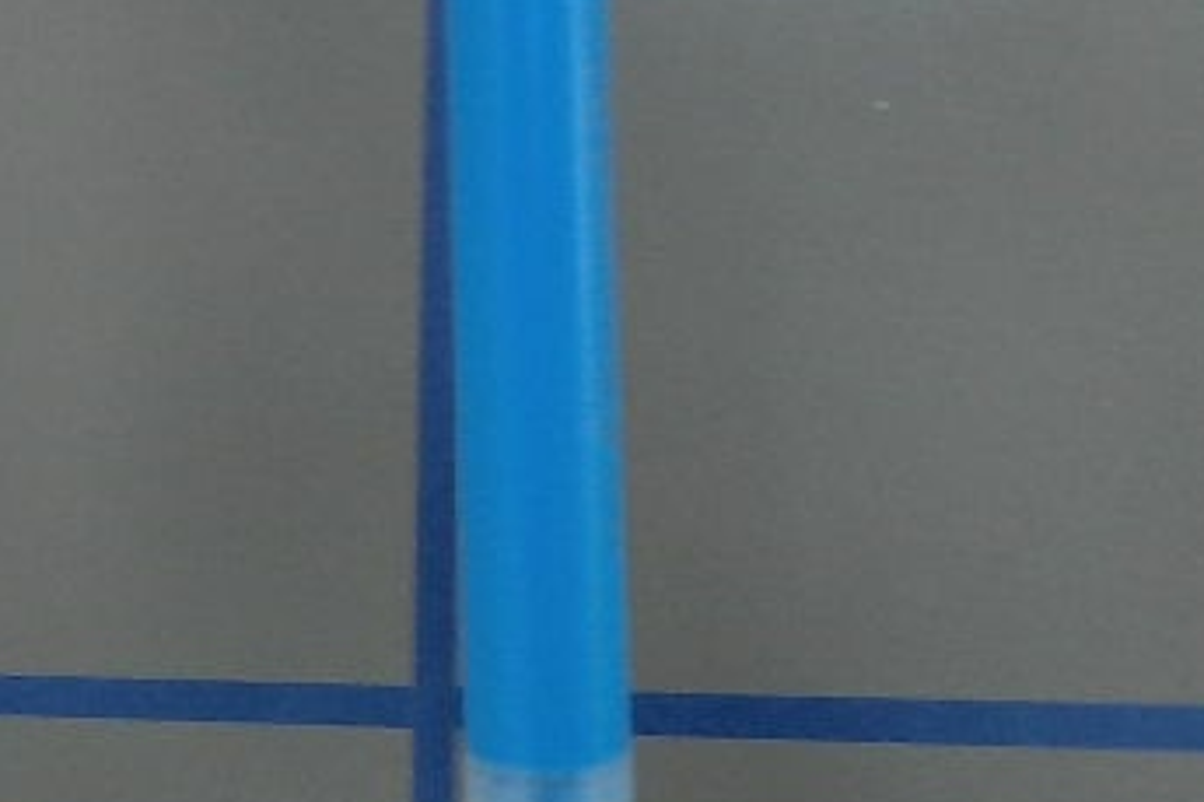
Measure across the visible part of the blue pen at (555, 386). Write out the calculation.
Physical size ≈ 1.5 cm
Endpoints: (456, 390), (617, 385)
Size in the image = √((617 - 456)² + (390 - 385)²) = 161 px
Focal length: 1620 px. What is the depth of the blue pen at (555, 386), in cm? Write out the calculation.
Depth = focal length × physical size / size in the image = 1620 × 1.5 / 161 = 15.1 cm
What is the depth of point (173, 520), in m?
0.39
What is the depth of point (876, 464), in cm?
36.5
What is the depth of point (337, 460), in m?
0.39
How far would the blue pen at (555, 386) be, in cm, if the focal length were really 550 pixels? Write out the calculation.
Depth = focal length × physical size / size in the image = 550 × 1.5 / 161 = 5.1 cm
